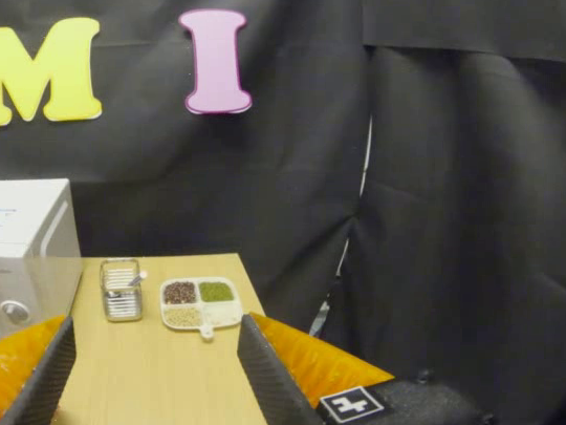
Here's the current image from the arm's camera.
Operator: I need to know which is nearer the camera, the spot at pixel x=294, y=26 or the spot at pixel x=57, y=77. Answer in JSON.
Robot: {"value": "spot at pixel x=57, y=77"}
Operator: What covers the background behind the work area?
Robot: The background is covered with black sheeting or fabric.
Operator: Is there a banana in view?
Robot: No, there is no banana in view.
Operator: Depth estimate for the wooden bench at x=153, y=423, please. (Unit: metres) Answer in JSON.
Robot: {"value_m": 0.371}
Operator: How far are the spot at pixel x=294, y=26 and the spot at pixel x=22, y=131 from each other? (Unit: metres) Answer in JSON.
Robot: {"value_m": 0.784}
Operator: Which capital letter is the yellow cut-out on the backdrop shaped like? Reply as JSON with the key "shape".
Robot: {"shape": "M"}
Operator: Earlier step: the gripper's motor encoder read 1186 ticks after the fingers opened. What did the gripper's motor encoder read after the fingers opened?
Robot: 1186 ticks
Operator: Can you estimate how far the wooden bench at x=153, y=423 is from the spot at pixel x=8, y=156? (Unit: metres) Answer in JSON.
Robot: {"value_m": 0.791}
